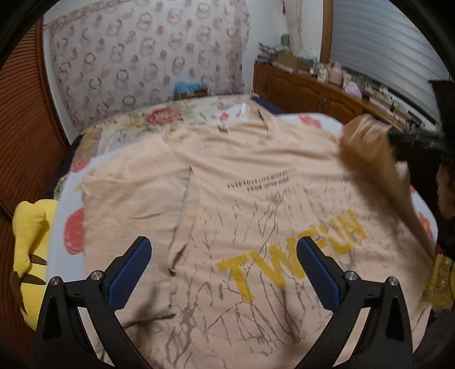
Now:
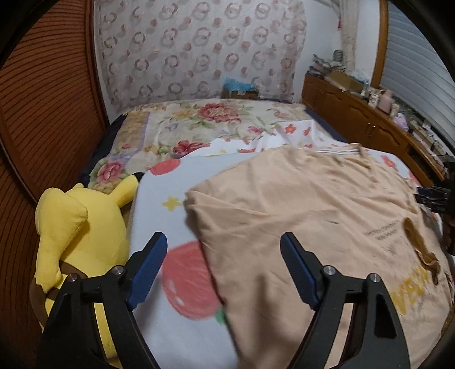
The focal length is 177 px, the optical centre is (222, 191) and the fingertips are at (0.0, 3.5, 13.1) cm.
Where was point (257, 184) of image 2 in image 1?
[127, 162]
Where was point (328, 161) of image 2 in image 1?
[208, 131]
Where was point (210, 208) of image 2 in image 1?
[87, 183]
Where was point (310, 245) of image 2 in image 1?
[147, 198]
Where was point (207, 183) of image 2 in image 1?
[94, 169]
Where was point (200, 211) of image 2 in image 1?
[84, 186]
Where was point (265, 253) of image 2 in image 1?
[113, 206]
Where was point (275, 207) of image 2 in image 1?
[136, 175]
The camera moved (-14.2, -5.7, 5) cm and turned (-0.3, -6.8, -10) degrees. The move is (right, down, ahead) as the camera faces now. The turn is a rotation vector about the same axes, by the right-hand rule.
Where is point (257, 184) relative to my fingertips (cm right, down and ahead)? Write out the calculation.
Match in image 1: (127, 162)
Lens distortion: too large to triangulate
Depth ~ 19.5 cm
Right of the camera = (x - centre x) * depth / focal length = (257 - 222) * 19.5 / 177 = 3.9 cm
Down from the camera = (y - centre y) * depth / focal length = (184 - 191) * 19.5 / 177 = -0.8 cm
From the fingertips = (right, down, depth) - fingertips = (3.9, -0.8, 19.5) - (0.0, 3.5, 13.1) = (3.9, -4.3, 6.4) cm
If I closed now, would that point be between the fingertips? no
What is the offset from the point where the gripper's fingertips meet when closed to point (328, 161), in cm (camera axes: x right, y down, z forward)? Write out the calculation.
Match in image 1: (208, 131)
Lens distortion: too large to triangulate
Depth ~ 24.5 cm
Right of the camera ~ 17.2 cm
Down from the camera ~ -4.9 cm
From the fingertips = (right, down, depth) - fingertips = (17.2, -4.9, 24.5) - (0.0, 3.5, 13.1) = (17.2, -8.4, 11.4) cm
If I closed now, would that point be between the fingertips? no
